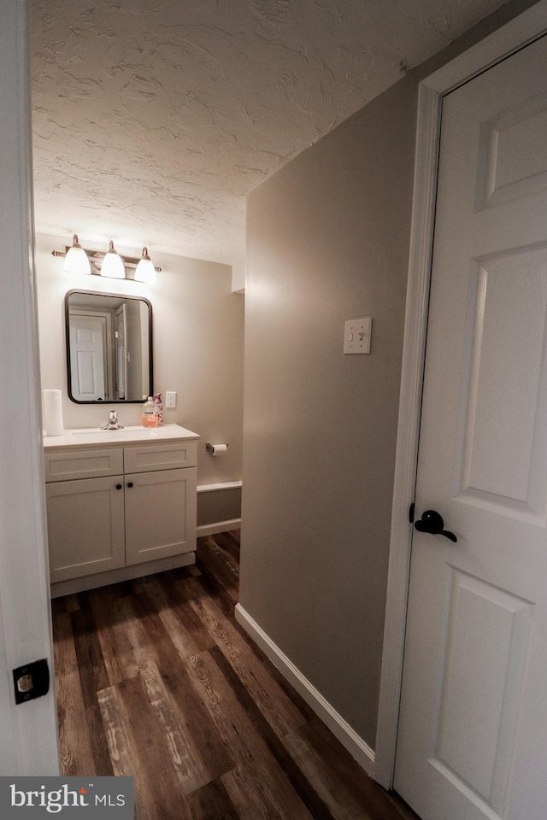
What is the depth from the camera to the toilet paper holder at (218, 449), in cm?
307.4
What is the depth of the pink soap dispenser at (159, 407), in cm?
278.3
